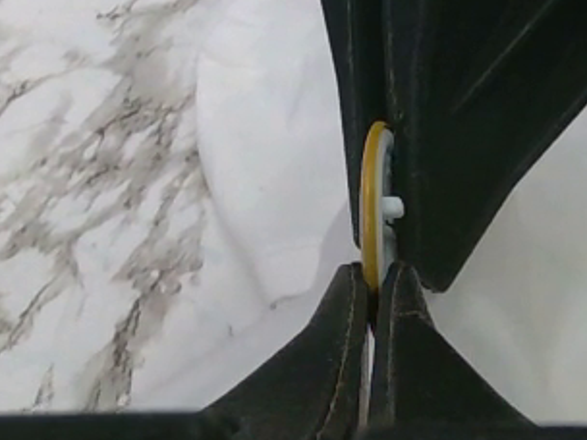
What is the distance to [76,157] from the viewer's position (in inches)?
18.13

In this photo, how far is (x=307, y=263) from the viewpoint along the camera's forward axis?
1.312ft

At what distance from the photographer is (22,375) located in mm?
403

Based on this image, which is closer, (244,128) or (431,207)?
(431,207)

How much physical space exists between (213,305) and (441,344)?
30.7cm

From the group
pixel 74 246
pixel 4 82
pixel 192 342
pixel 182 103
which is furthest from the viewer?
pixel 4 82

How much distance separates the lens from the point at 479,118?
153mm

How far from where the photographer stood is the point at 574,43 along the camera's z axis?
15.5 cm

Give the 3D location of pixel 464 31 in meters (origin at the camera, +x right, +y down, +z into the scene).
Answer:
(0.034, -0.038, 0.147)

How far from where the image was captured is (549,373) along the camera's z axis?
0.35 m

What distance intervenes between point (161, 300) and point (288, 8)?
20.2cm

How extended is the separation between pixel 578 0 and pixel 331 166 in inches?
10.89

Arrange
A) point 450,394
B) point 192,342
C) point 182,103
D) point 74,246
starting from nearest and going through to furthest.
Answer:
point 450,394 < point 192,342 < point 74,246 < point 182,103

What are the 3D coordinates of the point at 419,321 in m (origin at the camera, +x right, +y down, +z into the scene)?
(0.019, 0.015, 0.111)

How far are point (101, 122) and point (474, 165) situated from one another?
1.146 feet

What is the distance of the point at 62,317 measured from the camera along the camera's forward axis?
414 millimetres

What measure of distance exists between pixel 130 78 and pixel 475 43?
1.191ft

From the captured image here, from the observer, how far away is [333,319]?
113mm

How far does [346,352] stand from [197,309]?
1.011ft

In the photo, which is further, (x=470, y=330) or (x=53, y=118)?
(x=53, y=118)

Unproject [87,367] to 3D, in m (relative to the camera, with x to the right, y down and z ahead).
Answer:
(-0.100, 0.073, 0.398)

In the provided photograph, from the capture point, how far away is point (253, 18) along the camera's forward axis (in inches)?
19.08

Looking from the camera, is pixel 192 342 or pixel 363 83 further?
pixel 192 342
